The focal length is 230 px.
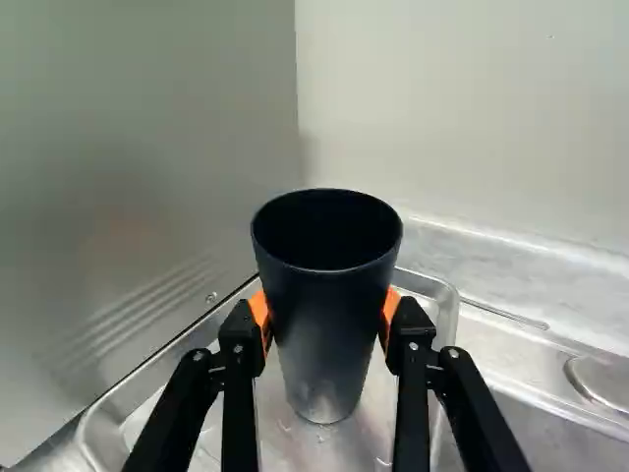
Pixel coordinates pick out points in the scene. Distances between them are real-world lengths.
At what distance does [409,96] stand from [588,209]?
0.234m

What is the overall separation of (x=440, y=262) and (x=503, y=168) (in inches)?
5.22

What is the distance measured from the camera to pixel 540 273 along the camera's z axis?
0.273 m

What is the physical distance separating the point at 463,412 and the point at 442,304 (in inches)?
8.41

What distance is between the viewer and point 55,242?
0.433 ft

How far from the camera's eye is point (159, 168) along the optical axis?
171 mm

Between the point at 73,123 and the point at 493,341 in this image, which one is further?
the point at 493,341

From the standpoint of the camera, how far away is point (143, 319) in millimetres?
191

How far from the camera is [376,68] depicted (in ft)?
0.936

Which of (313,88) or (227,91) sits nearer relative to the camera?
(227,91)

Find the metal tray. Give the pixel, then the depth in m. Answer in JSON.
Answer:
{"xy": [449, 315], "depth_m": 0.267}

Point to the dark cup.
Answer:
(326, 315)

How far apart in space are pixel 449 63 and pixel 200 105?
258 mm

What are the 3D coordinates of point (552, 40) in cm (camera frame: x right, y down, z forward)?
(21.2, -18.9, 20.6)

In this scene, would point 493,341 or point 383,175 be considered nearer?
point 493,341

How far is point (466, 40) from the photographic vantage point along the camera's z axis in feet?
0.775

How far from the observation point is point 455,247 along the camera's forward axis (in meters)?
0.307

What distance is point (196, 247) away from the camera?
21.6 cm

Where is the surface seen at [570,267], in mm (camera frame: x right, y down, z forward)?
(277, 26, 257)
